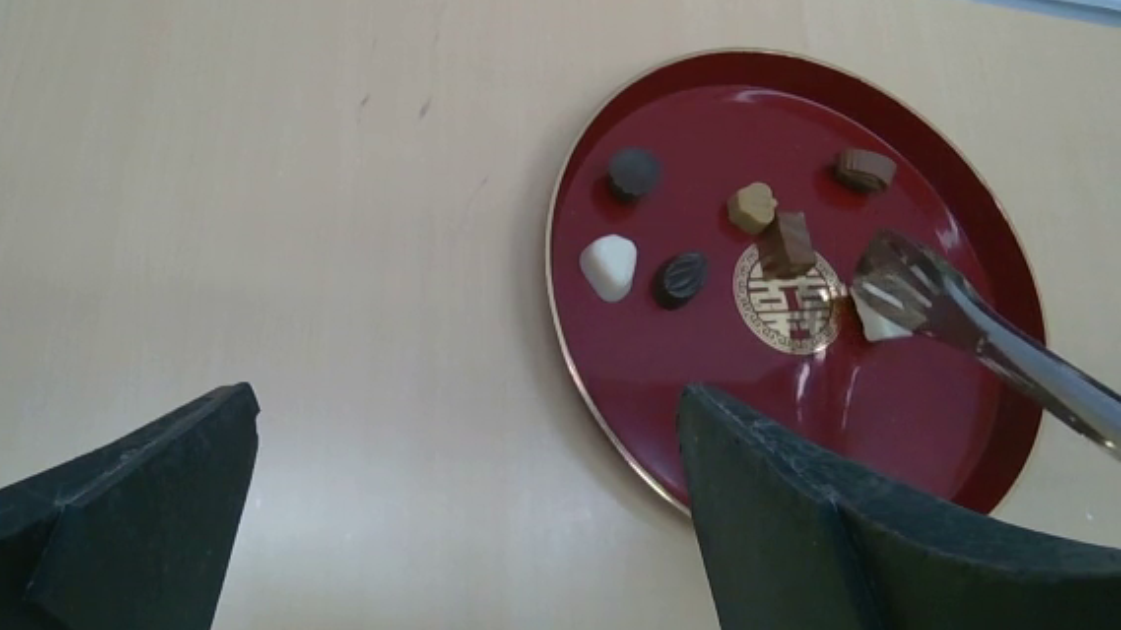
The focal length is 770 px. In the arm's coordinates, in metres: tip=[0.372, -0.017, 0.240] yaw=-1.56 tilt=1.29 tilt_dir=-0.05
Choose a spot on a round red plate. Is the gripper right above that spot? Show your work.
Round red plate: pixel (923, 434)
Spot straight below the gripper: (387, 533)
Offset right in the image ≈ 0.293 m
Offset up in the image ≈ 0.057 m
Image right, in the arm's axes = (cos(yaw), sin(yaw)) = (cos(-1.56), sin(-1.56)) = (0.011, -1.000)
Image up, in the arm's axes = (-sin(yaw), cos(yaw)) = (1.000, 0.011)
Move = offset right × image right + offset up × image up = 0.293 × (0.011, -1.000) + 0.057 × (1.000, 0.011) = (0.060, -0.292) m
Goal = tip + move = (0.372, -0.017) + (0.060, -0.292) = (0.432, -0.309) m
Distance to move = √(0.060² + (-0.292)²) = 0.298 m
Lined up (within 0.02 m)? 0.298 ≥ 0.02, so no
